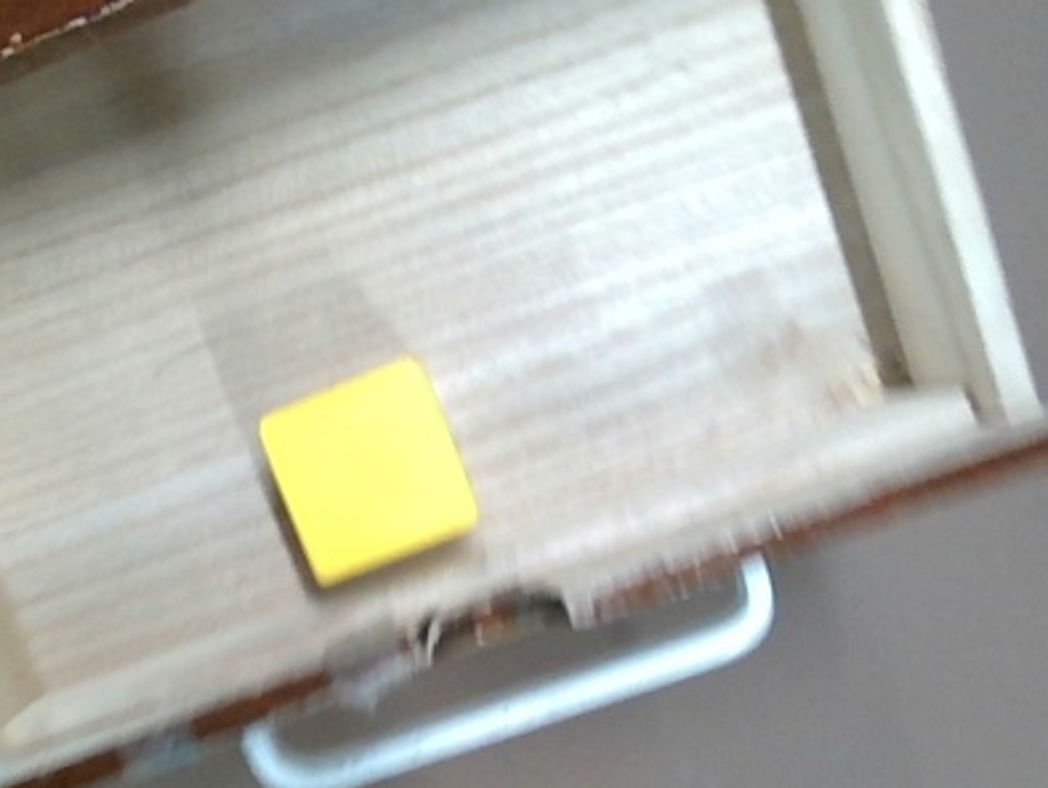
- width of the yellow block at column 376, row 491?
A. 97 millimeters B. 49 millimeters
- B.
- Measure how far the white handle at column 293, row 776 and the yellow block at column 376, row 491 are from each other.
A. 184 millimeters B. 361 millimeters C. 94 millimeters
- C.
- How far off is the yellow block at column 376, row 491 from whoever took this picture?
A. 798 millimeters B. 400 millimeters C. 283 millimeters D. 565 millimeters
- C.
